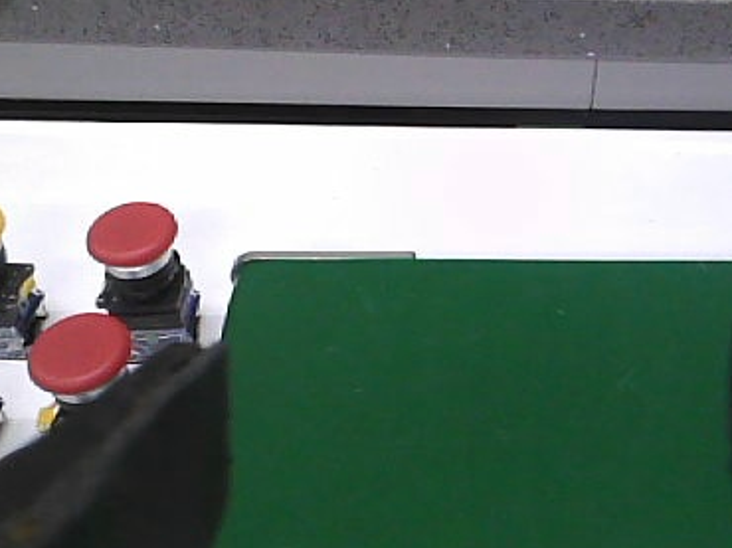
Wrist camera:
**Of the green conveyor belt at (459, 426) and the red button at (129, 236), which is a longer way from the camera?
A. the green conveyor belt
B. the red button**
B

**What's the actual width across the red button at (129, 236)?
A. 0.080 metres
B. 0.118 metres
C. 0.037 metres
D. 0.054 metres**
C

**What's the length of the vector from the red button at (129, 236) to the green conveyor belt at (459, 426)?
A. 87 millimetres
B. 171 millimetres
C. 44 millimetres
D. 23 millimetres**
B

